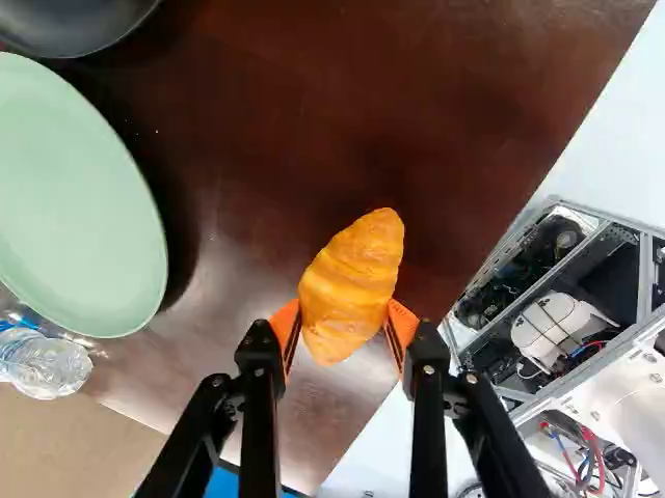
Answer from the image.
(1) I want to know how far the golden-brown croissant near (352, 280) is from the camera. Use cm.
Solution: 16.3 centimetres, roughly.
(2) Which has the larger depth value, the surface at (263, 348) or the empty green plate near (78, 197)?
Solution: Farther: the empty green plate near (78, 197)
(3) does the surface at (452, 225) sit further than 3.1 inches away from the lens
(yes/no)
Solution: Yes
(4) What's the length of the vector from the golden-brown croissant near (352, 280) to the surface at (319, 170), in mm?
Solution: roughly 81 millimetres
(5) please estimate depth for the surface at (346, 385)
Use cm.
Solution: The surface at (346, 385) sits about 25.4 centimetres away.
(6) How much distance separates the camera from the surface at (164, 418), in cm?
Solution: Roughly 32.9 centimetres from the viewpoint.
